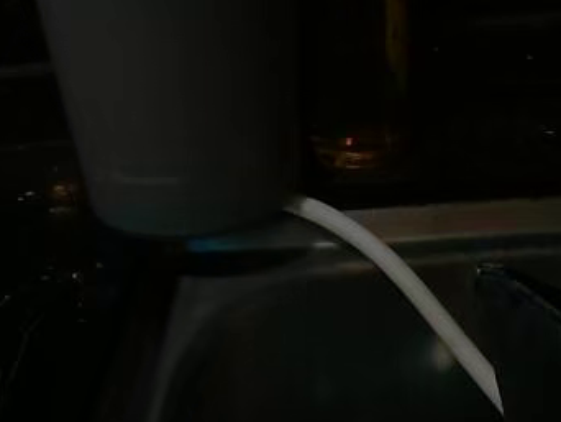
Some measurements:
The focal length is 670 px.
Q: Need depth of point [417, 322] from the camera.
A: around 316mm
Q: Need depth of point [342, 321] from the camera.
A: around 314mm
Q: Need depth of point [396, 25] from the camera.
A: around 344mm
Q: Need depth of point [292, 270] from the camera.
A: around 311mm
Q: Need depth of point [517, 217] from the camera.
A: around 323mm
Q: Need depth of point [279, 165] from the camera.
A: around 321mm
